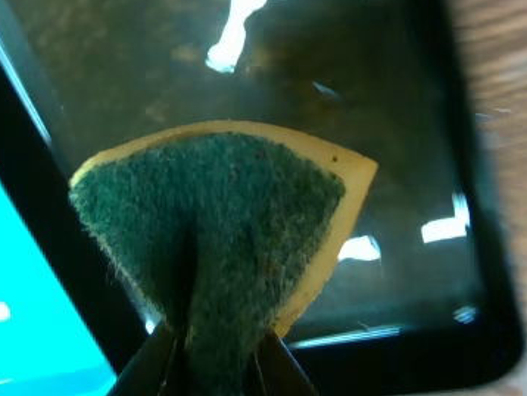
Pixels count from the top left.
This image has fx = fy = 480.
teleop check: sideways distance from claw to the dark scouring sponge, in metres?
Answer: Right 0.004 m.
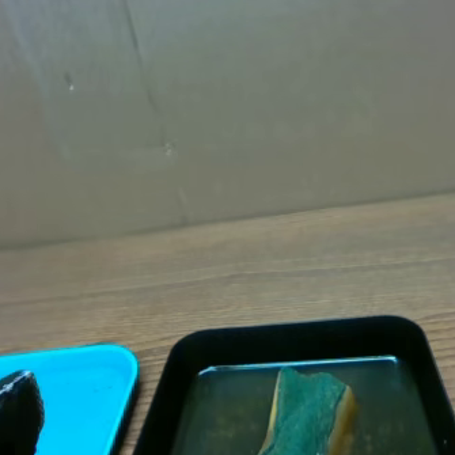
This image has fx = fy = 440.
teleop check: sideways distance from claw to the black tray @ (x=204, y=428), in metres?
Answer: Left 0.033 m.
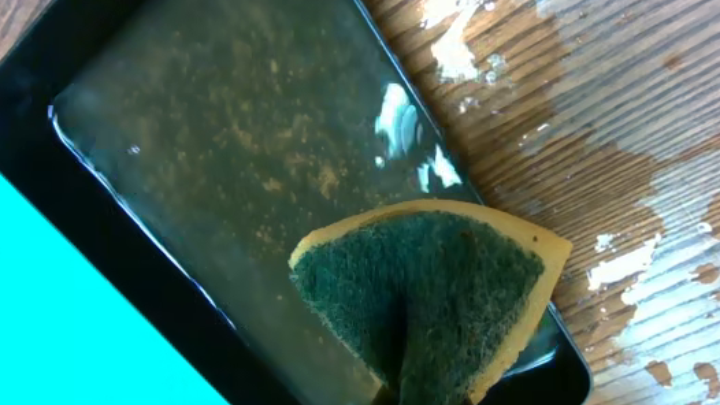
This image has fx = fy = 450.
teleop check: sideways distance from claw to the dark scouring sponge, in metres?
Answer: Right 0.003 m.
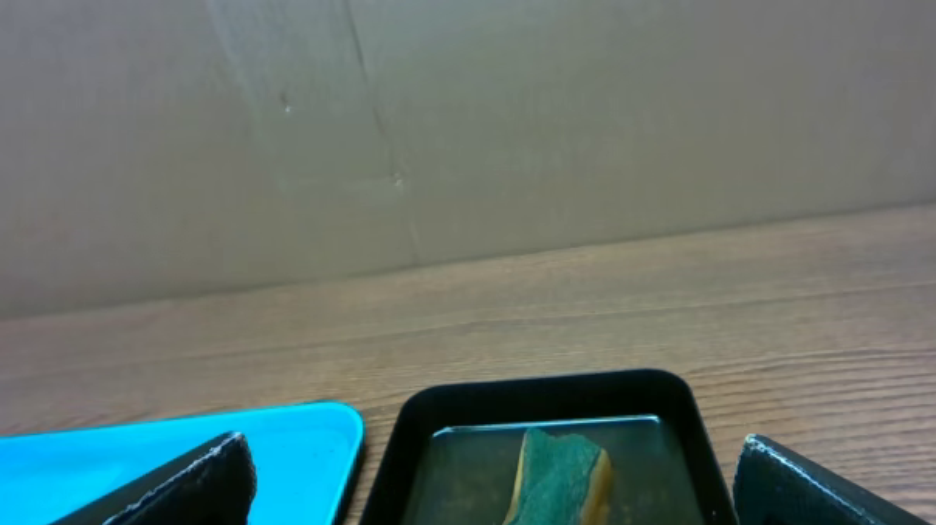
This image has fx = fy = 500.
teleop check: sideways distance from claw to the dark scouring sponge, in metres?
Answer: Right 0.032 m.
